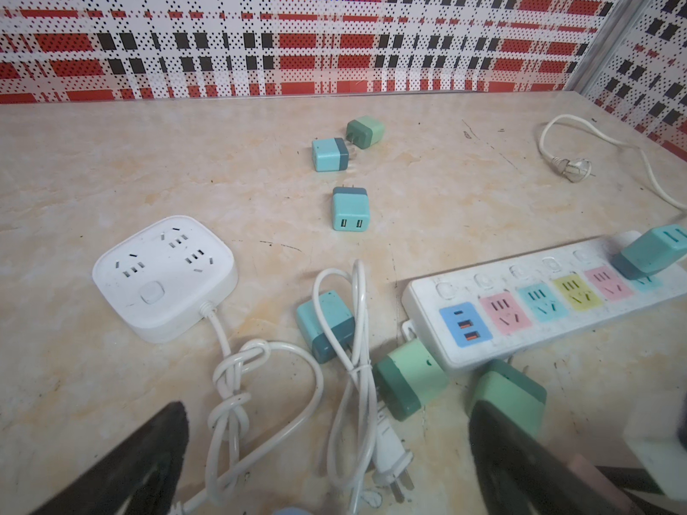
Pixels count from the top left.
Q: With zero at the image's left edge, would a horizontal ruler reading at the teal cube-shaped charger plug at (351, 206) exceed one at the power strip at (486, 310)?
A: no
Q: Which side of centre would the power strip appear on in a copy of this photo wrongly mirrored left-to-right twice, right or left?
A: right
